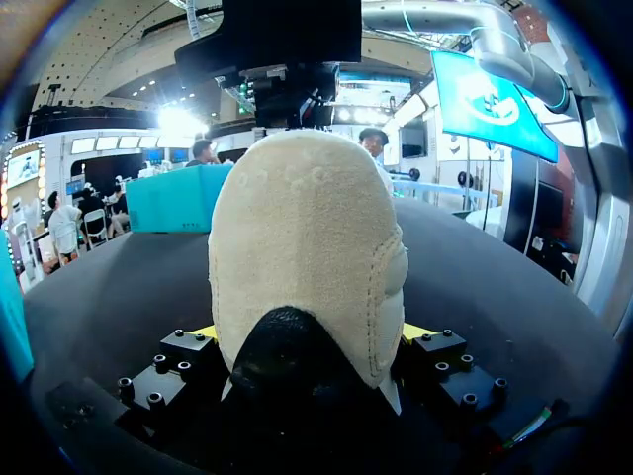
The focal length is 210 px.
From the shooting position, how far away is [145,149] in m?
3.994

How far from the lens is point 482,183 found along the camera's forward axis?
258.0 cm

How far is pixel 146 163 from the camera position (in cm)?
411.8

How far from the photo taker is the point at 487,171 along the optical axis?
2404 millimetres

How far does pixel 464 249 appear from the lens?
29.0 centimetres

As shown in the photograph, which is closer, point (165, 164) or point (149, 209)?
point (149, 209)

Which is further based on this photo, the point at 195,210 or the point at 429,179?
the point at 429,179

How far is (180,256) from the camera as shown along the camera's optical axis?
0.278 meters

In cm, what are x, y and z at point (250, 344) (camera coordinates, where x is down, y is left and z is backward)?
(2.7, 1.7, -4.8)

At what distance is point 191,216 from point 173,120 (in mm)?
6679

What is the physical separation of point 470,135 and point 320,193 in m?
1.487

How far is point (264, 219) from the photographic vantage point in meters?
0.051

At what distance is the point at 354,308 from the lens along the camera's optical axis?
51 mm

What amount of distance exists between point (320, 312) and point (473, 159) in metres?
4.084

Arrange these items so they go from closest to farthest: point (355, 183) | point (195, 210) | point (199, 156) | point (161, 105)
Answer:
point (355, 183) → point (195, 210) → point (199, 156) → point (161, 105)

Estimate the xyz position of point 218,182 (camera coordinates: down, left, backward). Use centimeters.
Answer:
(-13.2, 21.2, -41.4)

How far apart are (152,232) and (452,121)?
1586mm

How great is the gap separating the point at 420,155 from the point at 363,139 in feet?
13.865

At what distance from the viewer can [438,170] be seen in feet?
13.088

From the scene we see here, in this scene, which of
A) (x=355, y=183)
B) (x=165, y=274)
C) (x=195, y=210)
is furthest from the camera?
(x=195, y=210)

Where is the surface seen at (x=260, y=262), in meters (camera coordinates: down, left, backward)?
(0.005, 0.014, -0.052)

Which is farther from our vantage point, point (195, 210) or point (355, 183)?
point (195, 210)

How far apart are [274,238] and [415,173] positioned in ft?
17.306
